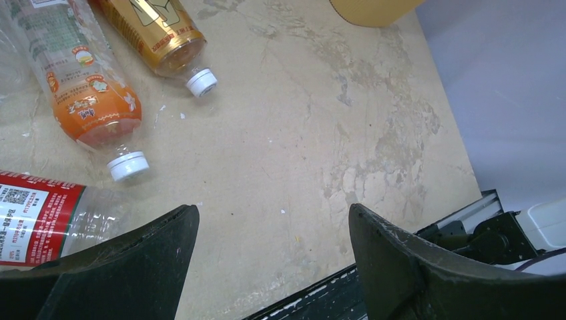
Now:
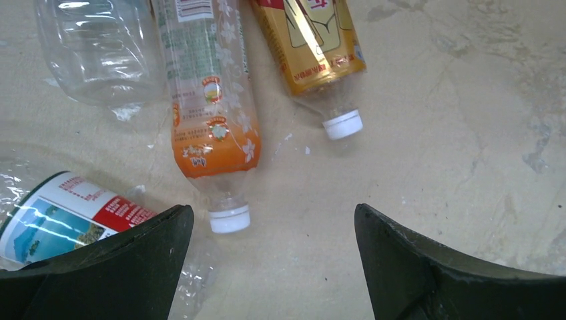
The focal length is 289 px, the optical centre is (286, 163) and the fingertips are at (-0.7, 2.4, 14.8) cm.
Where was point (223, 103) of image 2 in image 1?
[97, 65]
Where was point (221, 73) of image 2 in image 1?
[88, 44]
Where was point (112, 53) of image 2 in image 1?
out of view
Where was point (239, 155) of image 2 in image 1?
[123, 104]
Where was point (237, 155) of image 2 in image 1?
[121, 103]
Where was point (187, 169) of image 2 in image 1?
[77, 125]
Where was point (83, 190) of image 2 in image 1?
out of view
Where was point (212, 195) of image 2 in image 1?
[106, 150]
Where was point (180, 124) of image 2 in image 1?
[59, 87]
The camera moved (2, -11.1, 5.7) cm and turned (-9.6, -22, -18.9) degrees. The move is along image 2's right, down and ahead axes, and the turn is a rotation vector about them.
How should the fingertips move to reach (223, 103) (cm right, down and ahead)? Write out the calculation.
In image 1: (97, 65)
Lens distortion: small
With the camera's turn undone = (97, 65) rotated by (9.6, 22, 18.9) degrees = (263, -11)
Shift in y = -11 - 103 = -114 px
Pixels from centre = -11 - 163 = -174 px
Depth = (focal length * move down - pixels from centre * move ahead) / shift = (289 * (-11.1) - (-174) * 5.7) / (-114) = (-3207.9 - (-991.8)) / (-114) = -2216.1 / (-114) = 19.4 cm
Right of the camera = (x - centre x) * depth / focal length = (223 - 286) * 19.4 / 289 = -4.2 cm
Down from the camera = (y - centre y) * depth / focal length = (103 - 163) * 19.4 / 289 = -4.0 cm
From the fingertips = (right, down, depth) - fingertips = (-4.2, -4.0, 19.4) - (-0.7, 2.4, 14.8) = (-3.5, -6.4, 4.6) cm
Between the fingers? no
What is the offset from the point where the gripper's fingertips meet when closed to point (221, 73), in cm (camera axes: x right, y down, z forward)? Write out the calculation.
In image 1: (88, 44)
Lens distortion: small
With the camera's turn undone = (88, 44) rotated by (9.6, 22, 18.9) degrees = (261, -34)
Shift in y = -34 - 73 = -107 px
Pixels from centre = -34 - 163 = -197 px
Depth = (focal length * move down - pixels from centre * move ahead) / shift = (289 * (-11.1) - (-197) * 5.7) / (-107) = (-3207.9 - (-1122.9)) / (-107) = -2085 / (-107) = 19.5 cm
Right of the camera = (x - centre x) * depth / focal length = (221 - 286) * 19.5 / 289 = -4.4 cm
Down from the camera = (y - centre y) * depth / focal length = (73 - 163) * 19.5 / 289 = -6.1 cm
From the fingertips = (right, down, depth) - fingertips = (-4.4, -6.1, 19.5) - (-0.7, 2.4, 14.8) = (-3.7, -8.5, 4.7) cm
Between the fingers? no
